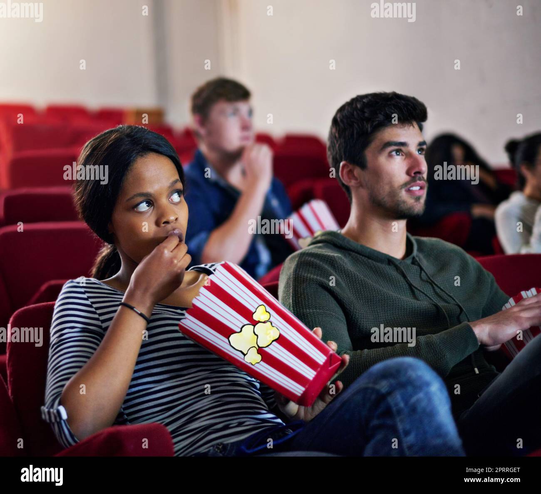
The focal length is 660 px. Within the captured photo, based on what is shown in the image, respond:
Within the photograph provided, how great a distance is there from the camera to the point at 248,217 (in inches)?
88.6

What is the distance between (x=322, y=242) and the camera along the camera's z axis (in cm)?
154

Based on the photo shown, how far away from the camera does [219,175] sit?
2449 mm

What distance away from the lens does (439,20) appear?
162 inches

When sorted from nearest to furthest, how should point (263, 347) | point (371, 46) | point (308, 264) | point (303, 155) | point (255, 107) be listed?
1. point (263, 347)
2. point (308, 264)
3. point (303, 155)
4. point (371, 46)
5. point (255, 107)

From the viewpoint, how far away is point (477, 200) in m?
3.40

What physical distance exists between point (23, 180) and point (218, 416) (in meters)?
2.31

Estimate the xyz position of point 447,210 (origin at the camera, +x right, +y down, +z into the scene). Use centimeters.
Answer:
(79, -16, 298)

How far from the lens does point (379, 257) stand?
4.95 ft

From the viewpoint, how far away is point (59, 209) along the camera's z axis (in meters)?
2.21

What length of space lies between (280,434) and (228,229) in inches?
45.1

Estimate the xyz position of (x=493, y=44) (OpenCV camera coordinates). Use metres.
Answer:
(1.27, -1.15, 3.76)

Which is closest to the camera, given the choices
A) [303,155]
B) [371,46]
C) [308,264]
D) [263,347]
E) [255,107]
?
[263,347]

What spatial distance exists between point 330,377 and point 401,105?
27.2 inches

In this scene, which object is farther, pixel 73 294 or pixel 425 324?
pixel 425 324

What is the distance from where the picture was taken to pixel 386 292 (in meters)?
1.45

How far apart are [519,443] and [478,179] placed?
8.51 ft

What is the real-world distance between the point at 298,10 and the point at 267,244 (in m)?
4.01

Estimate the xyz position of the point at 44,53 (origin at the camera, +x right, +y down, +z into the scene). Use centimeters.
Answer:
(-252, -216, 739)

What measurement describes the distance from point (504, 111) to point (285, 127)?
2.93m

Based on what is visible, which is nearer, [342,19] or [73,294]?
[73,294]

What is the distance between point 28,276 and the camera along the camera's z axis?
1.80 meters

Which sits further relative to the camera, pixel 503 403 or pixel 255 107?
pixel 255 107
